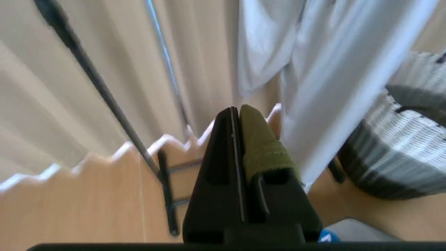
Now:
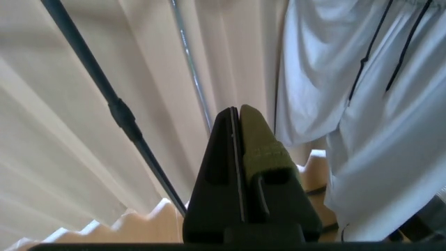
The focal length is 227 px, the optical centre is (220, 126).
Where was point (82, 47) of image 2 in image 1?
out of view
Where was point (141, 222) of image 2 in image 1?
[103, 165]
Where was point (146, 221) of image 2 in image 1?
[108, 164]
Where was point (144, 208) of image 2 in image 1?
[106, 150]
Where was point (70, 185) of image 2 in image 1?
[19, 120]
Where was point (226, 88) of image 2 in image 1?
[185, 20]
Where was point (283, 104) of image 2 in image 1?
[243, 41]
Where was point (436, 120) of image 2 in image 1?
[368, 35]
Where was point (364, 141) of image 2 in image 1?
[310, 71]
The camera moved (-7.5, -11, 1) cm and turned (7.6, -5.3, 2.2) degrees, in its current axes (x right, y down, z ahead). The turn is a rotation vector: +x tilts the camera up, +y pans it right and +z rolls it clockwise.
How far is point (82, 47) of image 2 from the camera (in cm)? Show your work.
Match in image 1: out of view, so can't triangulate
Depth by eye ~ 33.6 cm
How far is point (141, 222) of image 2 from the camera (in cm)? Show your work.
Match in image 1: (103, 165)
Lens distortion: small
Without the rotation = (103, 165) rotated by (-7.6, 5.3, -2.2) degrees = (127, 199)
Shift in y = 199 - 222 = -23 px
Pixels from centre = 199 - 126 = 73 px
Depth = (focal length * move down - pixels from centre * move ahead) / shift = (227 * (-11) - 73 * 1) / (-23) = (-2497 - 73) / (-23) = -2570 / (-23) = 111.7 cm
